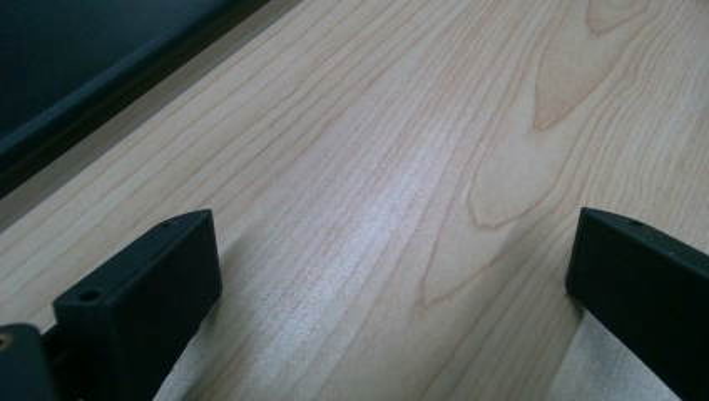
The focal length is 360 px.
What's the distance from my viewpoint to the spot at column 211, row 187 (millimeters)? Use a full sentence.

The estimated depth of the spot at column 211, row 187 from the camera is 138 mm.

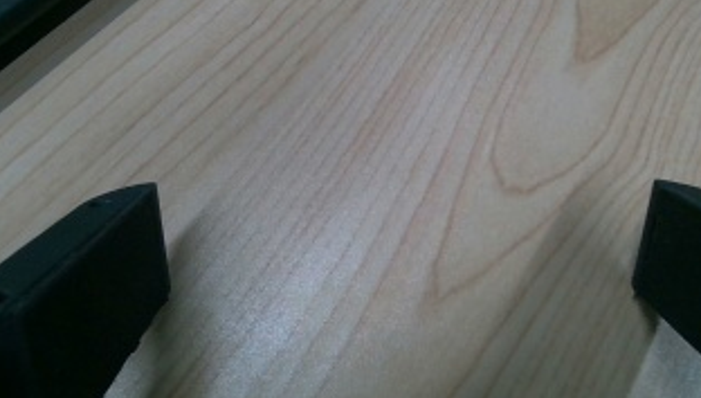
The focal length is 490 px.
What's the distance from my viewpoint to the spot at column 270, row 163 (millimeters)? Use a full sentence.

The estimated depth of the spot at column 270, row 163 from the camera is 138 mm.

